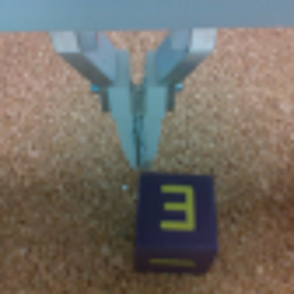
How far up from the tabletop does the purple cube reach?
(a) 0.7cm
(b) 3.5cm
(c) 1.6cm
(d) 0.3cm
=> (b)
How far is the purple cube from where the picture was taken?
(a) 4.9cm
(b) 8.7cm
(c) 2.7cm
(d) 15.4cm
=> (d)
